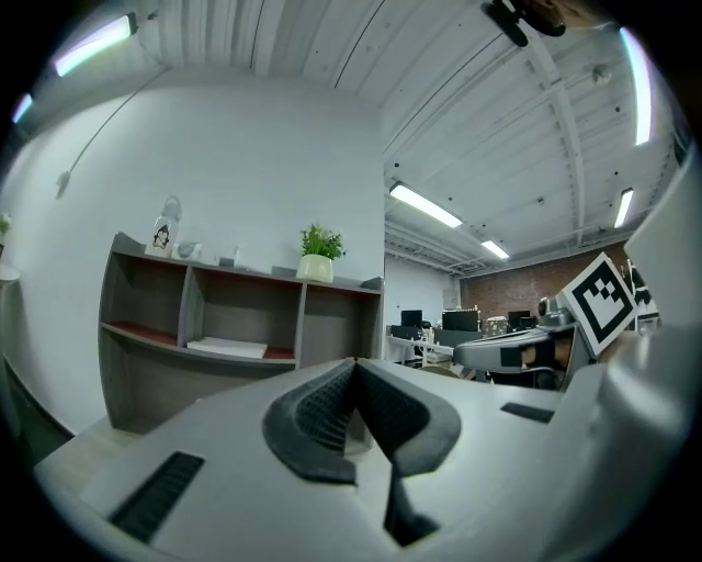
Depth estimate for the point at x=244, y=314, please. 45.9cm.
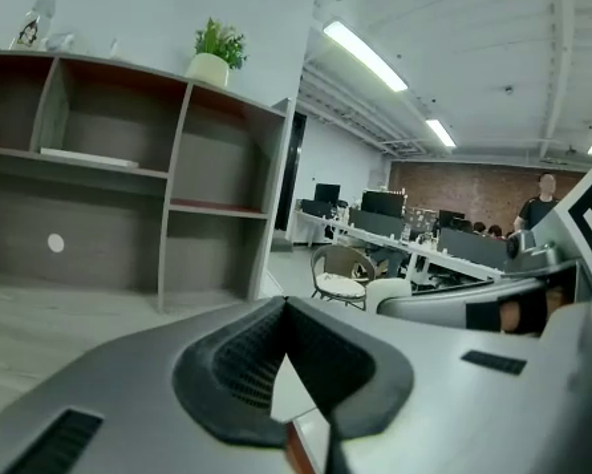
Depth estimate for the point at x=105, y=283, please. 41.9cm.
